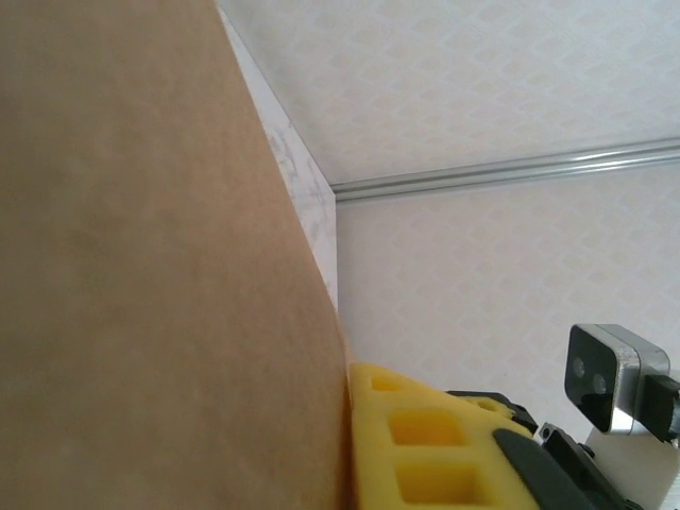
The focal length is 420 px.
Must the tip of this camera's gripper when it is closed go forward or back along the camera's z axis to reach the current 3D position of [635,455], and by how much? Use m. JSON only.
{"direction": "forward", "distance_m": 0.100}

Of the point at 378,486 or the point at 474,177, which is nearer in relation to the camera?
the point at 378,486

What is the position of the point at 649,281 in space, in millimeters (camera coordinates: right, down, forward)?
(517, 46, 684)

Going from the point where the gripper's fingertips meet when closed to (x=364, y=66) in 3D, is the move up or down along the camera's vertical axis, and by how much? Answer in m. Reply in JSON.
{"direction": "up", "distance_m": 0.266}

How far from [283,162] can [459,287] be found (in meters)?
0.408

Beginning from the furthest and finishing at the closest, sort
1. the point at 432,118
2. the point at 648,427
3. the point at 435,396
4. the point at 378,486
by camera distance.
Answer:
1. the point at 432,118
2. the point at 648,427
3. the point at 435,396
4. the point at 378,486

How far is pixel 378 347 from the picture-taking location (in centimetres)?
75.8

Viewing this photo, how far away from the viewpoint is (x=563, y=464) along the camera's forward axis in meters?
0.204

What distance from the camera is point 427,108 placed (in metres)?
0.612

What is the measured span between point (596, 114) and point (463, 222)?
10.72 inches

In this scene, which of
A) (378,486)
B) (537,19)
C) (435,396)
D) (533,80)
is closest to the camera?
(378,486)

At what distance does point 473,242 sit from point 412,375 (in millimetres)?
268

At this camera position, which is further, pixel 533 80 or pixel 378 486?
pixel 533 80

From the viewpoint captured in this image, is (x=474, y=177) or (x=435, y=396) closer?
(x=435, y=396)

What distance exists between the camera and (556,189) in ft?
2.514

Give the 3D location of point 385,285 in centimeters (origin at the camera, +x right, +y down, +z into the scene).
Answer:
(8.8, 6.1, 78.9)

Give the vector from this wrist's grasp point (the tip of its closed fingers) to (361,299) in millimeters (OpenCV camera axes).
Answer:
(43, 57, 695)

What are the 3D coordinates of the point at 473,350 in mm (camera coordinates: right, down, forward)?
(234, 168, 721)

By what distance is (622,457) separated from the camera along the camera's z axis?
202mm

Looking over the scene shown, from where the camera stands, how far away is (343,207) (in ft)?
2.807

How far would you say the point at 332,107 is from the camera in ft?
1.992

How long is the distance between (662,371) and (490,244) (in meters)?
0.613

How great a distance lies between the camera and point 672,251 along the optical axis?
2.257 ft

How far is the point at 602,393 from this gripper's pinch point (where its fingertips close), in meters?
0.157

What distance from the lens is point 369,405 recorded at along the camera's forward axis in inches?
2.78

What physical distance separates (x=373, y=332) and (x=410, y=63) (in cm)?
45.8

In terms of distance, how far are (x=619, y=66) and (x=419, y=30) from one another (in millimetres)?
276
